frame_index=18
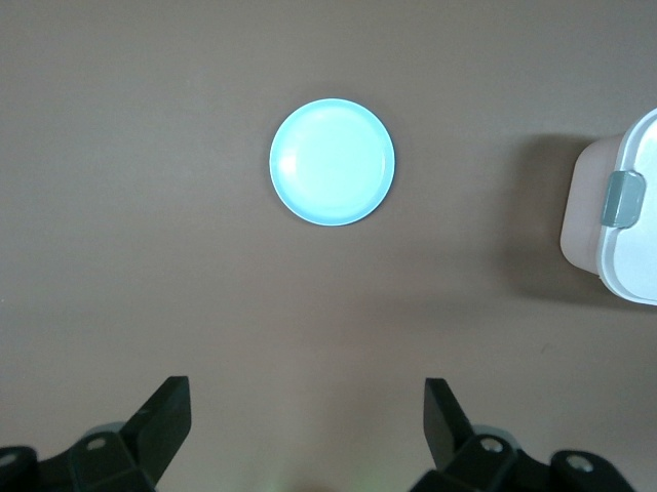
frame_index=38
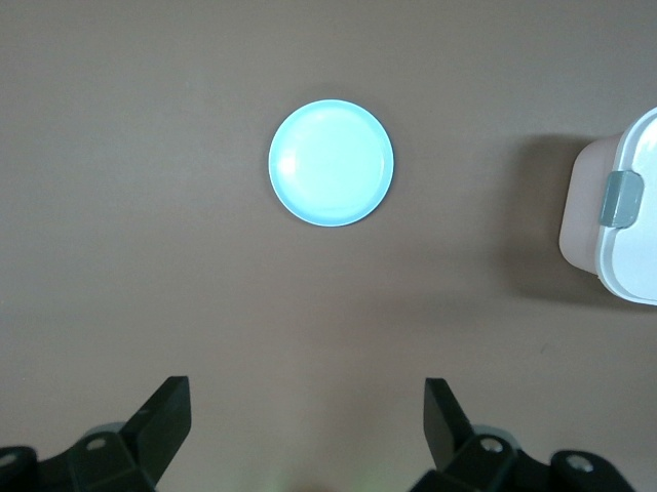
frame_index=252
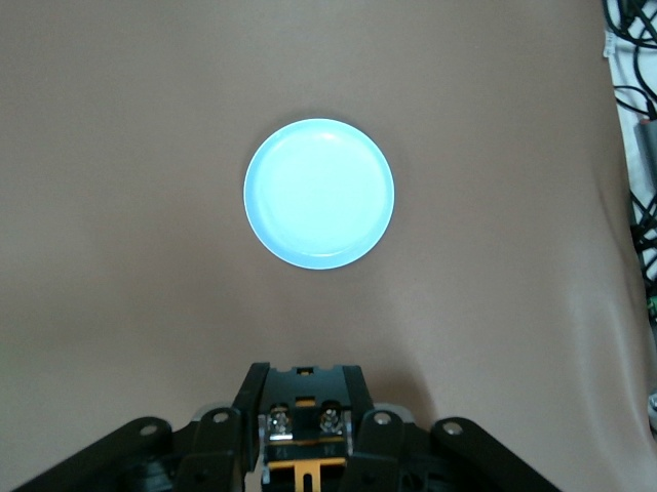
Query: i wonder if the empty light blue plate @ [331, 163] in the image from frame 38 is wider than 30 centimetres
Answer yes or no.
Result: no
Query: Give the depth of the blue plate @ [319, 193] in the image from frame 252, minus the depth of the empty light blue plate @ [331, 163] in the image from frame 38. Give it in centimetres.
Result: -9.9
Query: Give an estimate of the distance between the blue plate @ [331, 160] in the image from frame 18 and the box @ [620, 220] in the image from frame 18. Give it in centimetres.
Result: 38.0
